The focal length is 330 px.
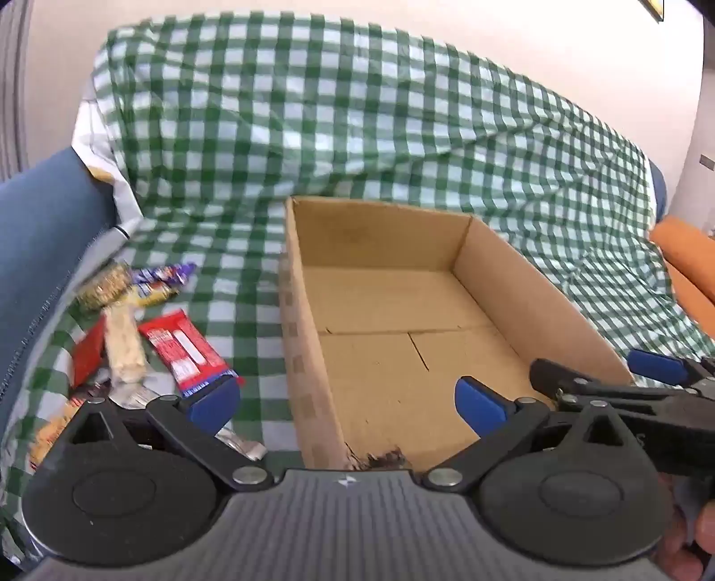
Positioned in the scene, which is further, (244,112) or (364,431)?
(244,112)

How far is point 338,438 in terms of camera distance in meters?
0.15

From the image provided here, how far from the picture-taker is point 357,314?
0.40 metres

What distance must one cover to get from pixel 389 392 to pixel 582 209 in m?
0.87

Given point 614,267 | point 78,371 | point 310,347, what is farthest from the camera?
point 614,267

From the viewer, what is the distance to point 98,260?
37.5cm

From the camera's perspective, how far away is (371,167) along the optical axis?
0.60 metres

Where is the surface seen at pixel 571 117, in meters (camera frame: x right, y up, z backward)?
(0.634, 0.516, -0.685)

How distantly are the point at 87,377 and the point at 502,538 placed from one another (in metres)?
0.37

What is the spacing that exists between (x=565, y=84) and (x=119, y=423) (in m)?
1.21

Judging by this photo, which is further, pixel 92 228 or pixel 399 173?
pixel 399 173

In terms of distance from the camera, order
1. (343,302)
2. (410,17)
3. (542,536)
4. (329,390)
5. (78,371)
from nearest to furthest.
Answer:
1. (542,536)
2. (329,390)
3. (78,371)
4. (343,302)
5. (410,17)

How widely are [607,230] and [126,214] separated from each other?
127.1 centimetres

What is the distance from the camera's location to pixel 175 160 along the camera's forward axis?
51.3cm

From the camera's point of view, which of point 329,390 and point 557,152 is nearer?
point 329,390

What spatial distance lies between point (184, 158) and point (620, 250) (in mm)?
1291

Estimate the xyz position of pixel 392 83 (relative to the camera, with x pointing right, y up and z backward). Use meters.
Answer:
(0.085, 0.432, -0.562)

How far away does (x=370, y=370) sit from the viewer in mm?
337

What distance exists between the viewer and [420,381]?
335mm

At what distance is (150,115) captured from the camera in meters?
0.45

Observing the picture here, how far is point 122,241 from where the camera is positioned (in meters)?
0.41

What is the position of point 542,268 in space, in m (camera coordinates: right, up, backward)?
(0.447, 0.068, -0.676)

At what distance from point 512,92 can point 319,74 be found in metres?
0.47
